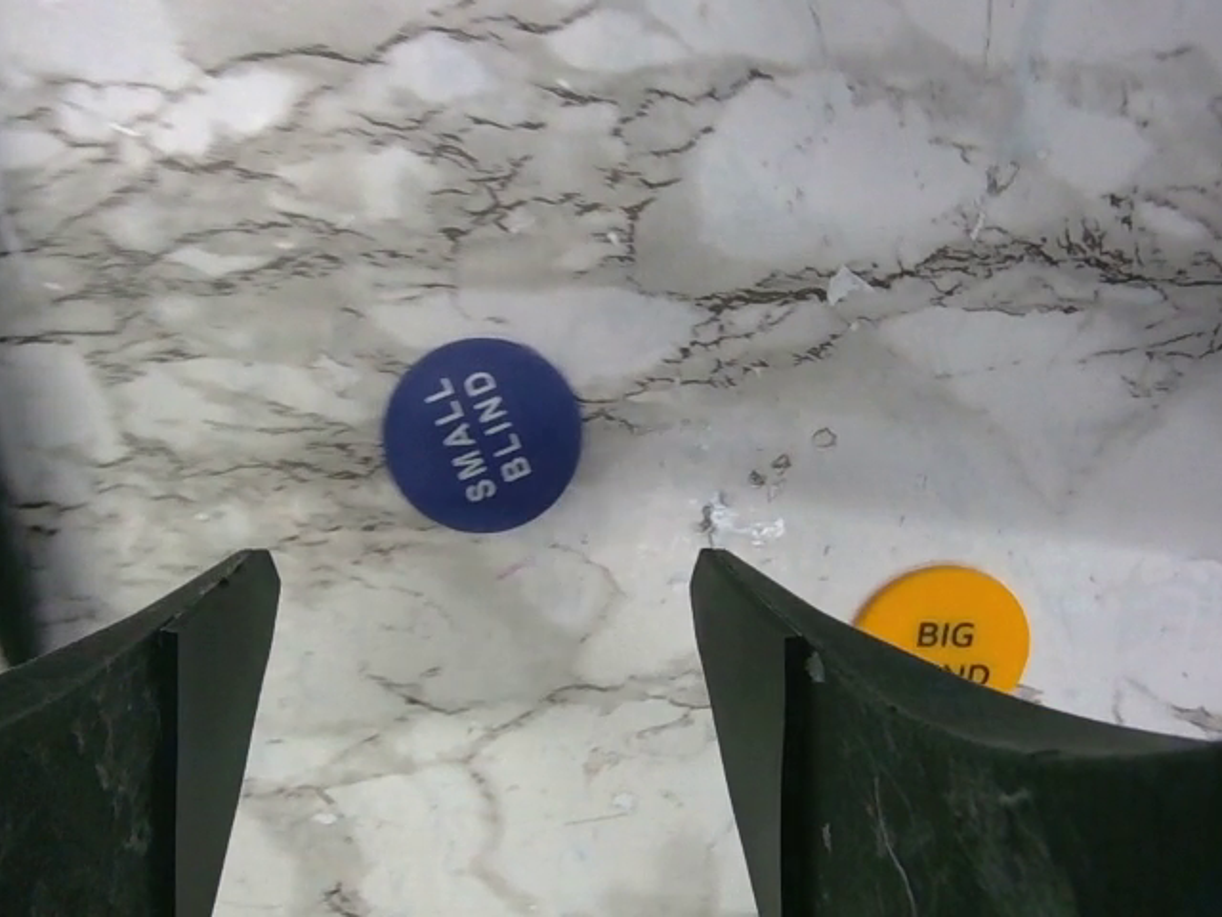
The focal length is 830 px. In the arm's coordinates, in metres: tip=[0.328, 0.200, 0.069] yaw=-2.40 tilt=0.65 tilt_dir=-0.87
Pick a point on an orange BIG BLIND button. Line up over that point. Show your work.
Orange BIG BLIND button: at (942, 612)
Going straight down, the gripper lands at: (489, 490)
Offset right in the image ~ 0.118 m
Offset up in the image ~ -0.035 m
Image right, in the arm's axes = (cos(yaw), sin(yaw)) = (cos(-2.40), sin(-2.40)) = (-0.737, -0.675)
Image up, in the arm's axes = (-sin(yaw), cos(yaw)) = (0.675, -0.737)
Move = offset right * image right + offset up * image up = 0.118 * (-0.737, -0.675) + (-0.035) * (0.675, -0.737) = (-0.111, -0.054) m
New position = tip + move = (0.328, 0.200) + (-0.111, -0.054) = (0.217, 0.146) m
Length of the move = sqrt((-0.111)**2 + (-0.054)**2) = 0.123 m
Lined up to begin with (within 0.02 m)? 0.123 >= 0.02, so no
